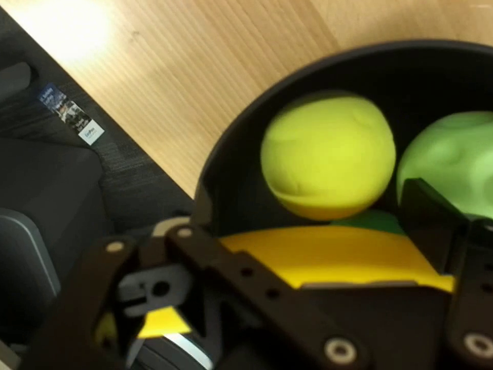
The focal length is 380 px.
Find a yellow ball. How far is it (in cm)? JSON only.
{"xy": [328, 154], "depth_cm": 15.5}
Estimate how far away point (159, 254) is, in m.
0.111
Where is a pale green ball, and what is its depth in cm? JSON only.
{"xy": [490, 139], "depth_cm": 15.0}
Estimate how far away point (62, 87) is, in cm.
103.9
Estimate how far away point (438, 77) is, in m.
0.173
